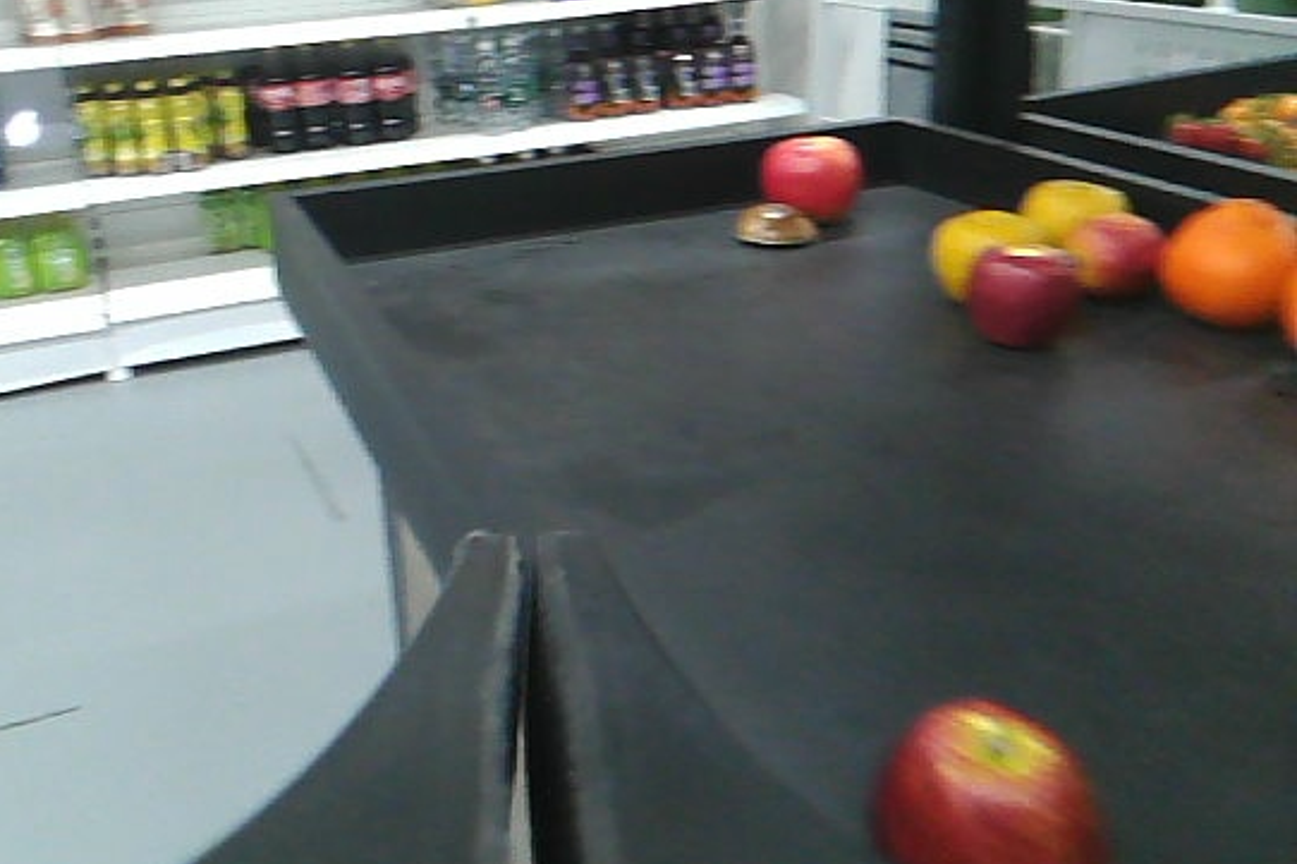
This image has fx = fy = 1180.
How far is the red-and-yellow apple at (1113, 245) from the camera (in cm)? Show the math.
True size ≈ 6.8 cm
Endpoints: (1113, 214), (1113, 297)
Size in pixels = 297 − 214 = 83 px
Depth = focal length × true size / size in pixels = 1180 × 6.8 / 83 = 96.7 cm
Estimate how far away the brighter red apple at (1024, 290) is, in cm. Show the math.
True size ≈ 7.6 cm
Endpoints: (1024, 245), (1024, 348)
Size in pixels = 348 − 245 = 103 px
Depth = focal length × true size / size in pixels = 1180 × 7.6 / 103 = 87.1 cm
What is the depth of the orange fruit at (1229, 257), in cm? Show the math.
True size ≈ 9.7 cm
Endpoints: (1202, 319), (1256, 199)
Size in pixels = √((1256 − 1202)² + (319 − 199)²) = 132 px
Depth = focal length × true size / size in pixels = 1180 × 9.7 / 132 = 86.7 cm
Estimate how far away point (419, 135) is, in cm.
296.4
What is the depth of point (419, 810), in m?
0.07
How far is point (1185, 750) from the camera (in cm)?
48.9
